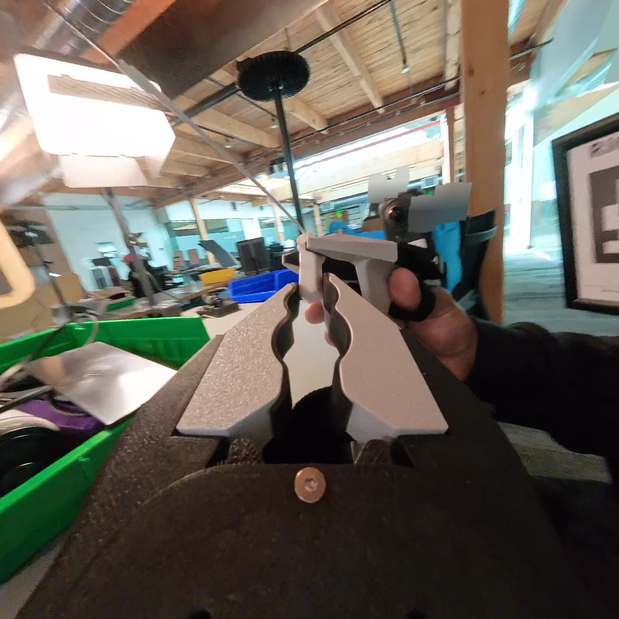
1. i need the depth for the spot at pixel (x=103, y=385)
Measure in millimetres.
About 253 millimetres.
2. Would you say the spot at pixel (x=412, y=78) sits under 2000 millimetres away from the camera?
No.
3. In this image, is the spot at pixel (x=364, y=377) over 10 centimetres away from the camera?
No.
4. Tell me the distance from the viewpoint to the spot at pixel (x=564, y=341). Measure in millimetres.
About 234 millimetres.
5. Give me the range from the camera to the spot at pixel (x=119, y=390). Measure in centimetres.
About 24.4 centimetres.
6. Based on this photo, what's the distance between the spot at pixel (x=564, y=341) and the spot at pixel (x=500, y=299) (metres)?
About 1.472 metres.
